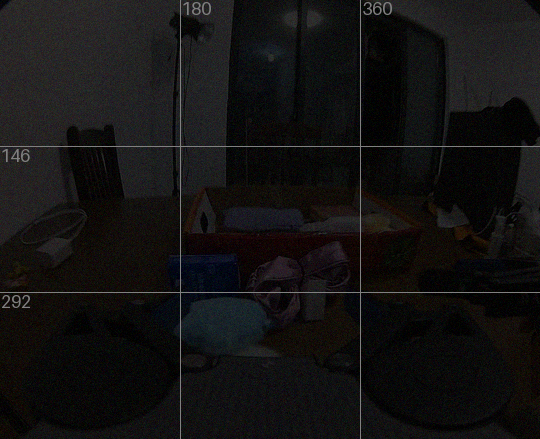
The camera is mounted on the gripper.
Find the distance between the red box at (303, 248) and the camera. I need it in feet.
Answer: 0.9 feet
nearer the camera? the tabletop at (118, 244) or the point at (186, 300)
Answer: the point at (186, 300)
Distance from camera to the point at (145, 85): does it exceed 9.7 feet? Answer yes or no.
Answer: no
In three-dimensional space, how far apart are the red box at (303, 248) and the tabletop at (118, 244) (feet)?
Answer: 1.0 feet
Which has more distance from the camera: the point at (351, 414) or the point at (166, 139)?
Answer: the point at (166, 139)
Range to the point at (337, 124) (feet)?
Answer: 6.7 feet
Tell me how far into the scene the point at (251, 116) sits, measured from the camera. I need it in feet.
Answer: 6.3 feet
